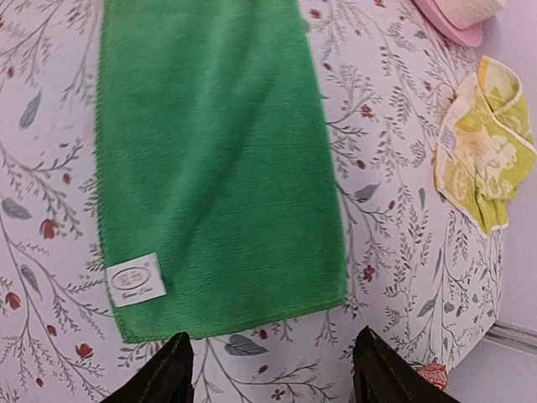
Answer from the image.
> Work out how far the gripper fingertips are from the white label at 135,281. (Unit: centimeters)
Distance is 10 centimeters.
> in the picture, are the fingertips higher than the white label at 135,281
No.
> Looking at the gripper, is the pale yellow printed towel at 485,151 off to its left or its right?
Should be right.
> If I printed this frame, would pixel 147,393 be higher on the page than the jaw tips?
No.
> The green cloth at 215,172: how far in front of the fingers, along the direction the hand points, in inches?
About 4 inches.
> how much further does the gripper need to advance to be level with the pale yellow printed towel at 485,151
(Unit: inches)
8 inches forward.
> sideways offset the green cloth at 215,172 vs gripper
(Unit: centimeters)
Roughly 3 centimeters left for the green cloth at 215,172.
